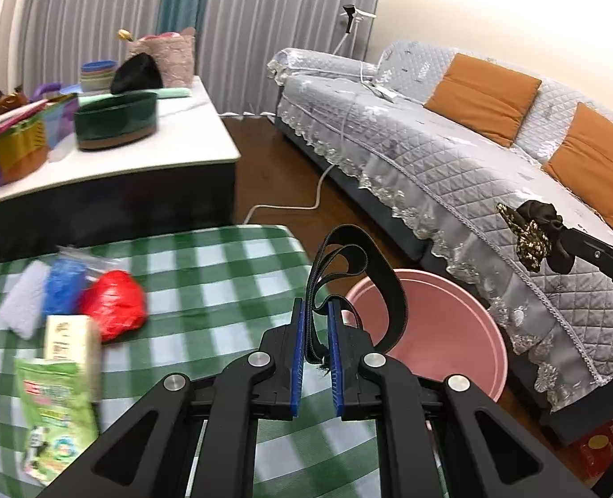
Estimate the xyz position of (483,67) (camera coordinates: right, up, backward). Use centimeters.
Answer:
(82.6, 85.0, -87.2)

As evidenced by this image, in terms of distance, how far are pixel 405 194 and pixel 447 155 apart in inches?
7.14

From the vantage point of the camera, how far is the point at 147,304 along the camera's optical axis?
242 millimetres

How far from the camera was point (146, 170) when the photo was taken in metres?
0.261

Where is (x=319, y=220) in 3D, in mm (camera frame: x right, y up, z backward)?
(46, 101, -964)

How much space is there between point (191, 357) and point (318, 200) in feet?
2.915

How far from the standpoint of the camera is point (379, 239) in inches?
36.56

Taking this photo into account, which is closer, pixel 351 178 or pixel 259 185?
pixel 351 178

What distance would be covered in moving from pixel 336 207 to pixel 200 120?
707 millimetres

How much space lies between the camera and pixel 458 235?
601 mm

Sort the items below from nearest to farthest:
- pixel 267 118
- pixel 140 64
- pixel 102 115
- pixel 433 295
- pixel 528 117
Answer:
pixel 102 115
pixel 433 295
pixel 140 64
pixel 528 117
pixel 267 118

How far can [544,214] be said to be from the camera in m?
0.160

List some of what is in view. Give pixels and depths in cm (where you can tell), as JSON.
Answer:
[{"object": "blue bag", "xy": [64, 284]}, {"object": "white low table", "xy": [108, 158], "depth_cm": 26.5}, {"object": "pink bin", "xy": [451, 327], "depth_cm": 39.7}, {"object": "looped black strap", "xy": [364, 261]}, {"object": "green packet", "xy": [57, 415]}, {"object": "red wad", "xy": [114, 304], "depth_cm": 20.7}]

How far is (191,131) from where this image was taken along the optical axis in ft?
1.183

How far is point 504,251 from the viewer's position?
485mm

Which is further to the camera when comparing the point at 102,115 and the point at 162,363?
the point at 102,115

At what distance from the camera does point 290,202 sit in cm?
102.6

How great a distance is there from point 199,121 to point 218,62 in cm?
176.4
